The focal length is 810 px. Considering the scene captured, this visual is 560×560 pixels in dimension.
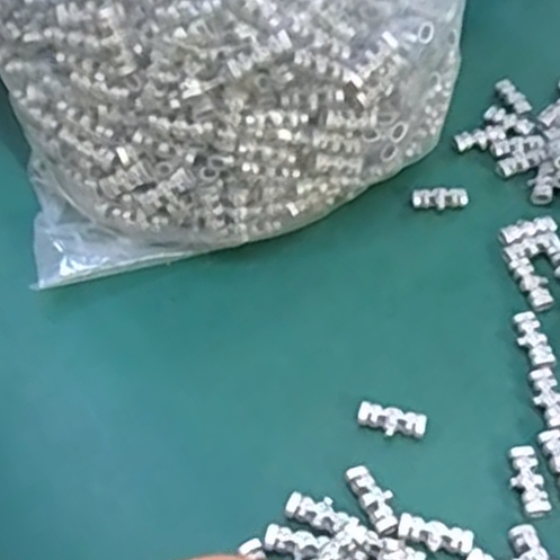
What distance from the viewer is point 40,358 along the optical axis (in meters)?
0.39

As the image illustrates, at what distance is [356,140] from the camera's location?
1.306 ft

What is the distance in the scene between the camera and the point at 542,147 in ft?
1.52

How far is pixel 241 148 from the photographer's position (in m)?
0.38

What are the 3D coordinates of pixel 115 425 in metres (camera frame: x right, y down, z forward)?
(-0.074, 0.065, 0.368)

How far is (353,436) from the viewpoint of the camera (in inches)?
14.25

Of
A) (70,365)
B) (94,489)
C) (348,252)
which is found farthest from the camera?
(348,252)

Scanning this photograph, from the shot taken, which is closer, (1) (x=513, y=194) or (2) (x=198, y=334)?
(2) (x=198, y=334)

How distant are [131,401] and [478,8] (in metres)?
0.37

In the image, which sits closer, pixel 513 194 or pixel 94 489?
pixel 94 489

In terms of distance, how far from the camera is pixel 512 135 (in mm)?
471

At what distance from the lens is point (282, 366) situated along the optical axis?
1.267ft

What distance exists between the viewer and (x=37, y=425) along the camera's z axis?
36.7cm

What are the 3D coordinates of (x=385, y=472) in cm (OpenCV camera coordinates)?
(4.6, 8.3, 35.0)

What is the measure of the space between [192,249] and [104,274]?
1.80 inches

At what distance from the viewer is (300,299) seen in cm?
41.2

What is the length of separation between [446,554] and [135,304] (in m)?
0.19

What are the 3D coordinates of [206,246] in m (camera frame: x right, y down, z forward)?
(-0.037, -0.017, 0.417)

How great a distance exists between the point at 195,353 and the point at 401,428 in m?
0.10

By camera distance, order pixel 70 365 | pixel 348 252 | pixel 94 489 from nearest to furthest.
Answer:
pixel 94 489 → pixel 70 365 → pixel 348 252

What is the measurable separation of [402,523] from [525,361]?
10.4cm

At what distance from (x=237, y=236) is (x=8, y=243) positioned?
0.12 m
